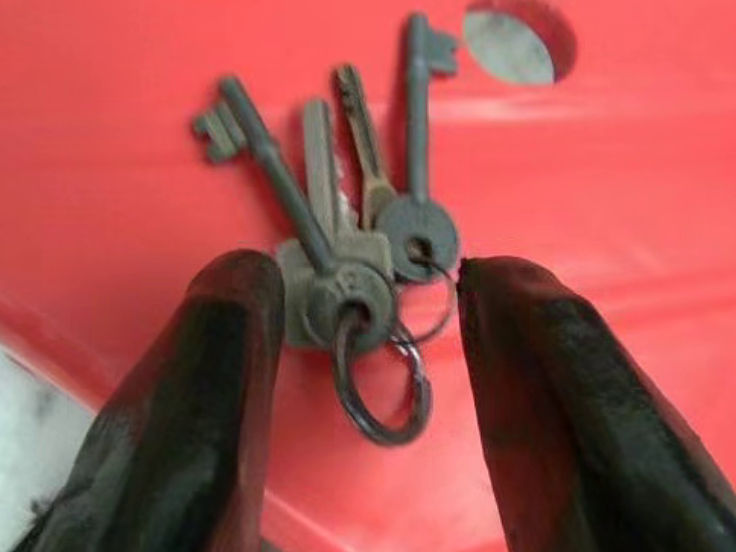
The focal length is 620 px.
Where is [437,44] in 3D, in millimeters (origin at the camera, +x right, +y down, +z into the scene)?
(16, -54, 144)

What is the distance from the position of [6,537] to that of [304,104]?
52.6 cm

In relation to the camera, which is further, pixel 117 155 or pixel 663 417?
pixel 117 155

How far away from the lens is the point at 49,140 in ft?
0.379

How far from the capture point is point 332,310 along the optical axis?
0.377 feet

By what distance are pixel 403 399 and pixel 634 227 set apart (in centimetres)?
7.1

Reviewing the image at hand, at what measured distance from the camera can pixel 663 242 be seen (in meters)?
0.149

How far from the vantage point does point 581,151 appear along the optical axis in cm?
15.0

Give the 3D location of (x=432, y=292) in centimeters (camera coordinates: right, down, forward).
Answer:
(1.3, 0.3, 12.8)

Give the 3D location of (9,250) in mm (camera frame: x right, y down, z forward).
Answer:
(-66, -5, 109)

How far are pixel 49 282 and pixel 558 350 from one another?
0.090 metres

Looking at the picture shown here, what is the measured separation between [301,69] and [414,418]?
7.7 cm

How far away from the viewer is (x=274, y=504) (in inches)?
4.34

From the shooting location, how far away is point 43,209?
0.112m

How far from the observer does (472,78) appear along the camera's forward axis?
0.146 metres

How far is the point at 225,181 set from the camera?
12.4 cm

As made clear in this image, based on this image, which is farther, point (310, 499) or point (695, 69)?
point (695, 69)

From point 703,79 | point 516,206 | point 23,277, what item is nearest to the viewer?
point 23,277

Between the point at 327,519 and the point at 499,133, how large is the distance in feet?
0.300

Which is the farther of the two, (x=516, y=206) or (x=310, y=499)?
(x=516, y=206)

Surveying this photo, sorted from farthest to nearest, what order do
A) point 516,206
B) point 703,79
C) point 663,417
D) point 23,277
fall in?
1. point 703,79
2. point 516,206
3. point 23,277
4. point 663,417

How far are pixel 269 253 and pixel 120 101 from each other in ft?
0.142

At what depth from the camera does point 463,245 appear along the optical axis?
13.3 cm
